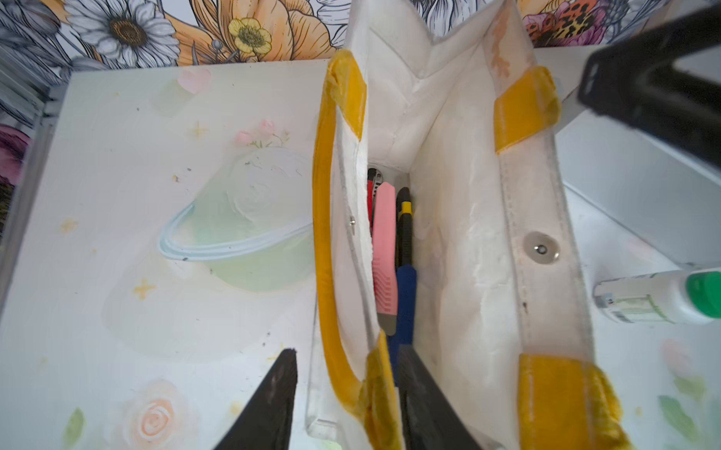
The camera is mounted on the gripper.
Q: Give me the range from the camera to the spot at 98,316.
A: 29.0 centimeters
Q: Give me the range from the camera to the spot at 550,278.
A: 14.8 centimeters
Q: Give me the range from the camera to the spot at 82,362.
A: 27.7 centimeters
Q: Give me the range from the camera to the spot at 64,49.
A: 34.9 centimeters
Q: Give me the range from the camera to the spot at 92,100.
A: 37.0 centimeters
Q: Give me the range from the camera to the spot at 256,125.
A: 38.2 centimeters
